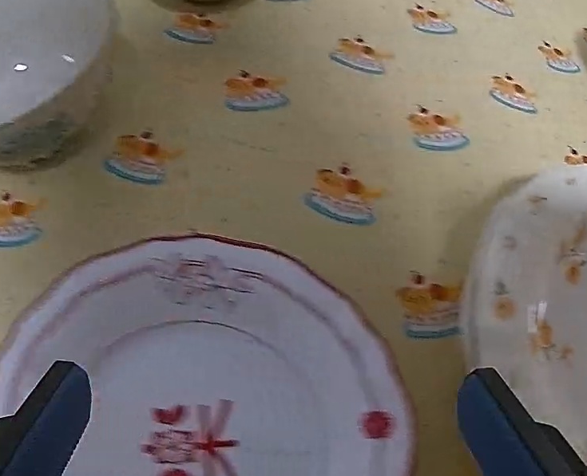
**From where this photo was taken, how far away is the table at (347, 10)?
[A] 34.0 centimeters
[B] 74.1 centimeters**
A

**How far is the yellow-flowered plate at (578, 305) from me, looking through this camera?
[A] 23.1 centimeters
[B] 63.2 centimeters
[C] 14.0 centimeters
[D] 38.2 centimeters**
A

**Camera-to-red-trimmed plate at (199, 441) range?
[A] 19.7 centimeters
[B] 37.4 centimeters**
A

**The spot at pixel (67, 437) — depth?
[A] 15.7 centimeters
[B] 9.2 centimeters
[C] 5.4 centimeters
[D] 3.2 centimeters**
B

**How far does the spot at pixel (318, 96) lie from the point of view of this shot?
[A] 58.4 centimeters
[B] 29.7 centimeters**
B

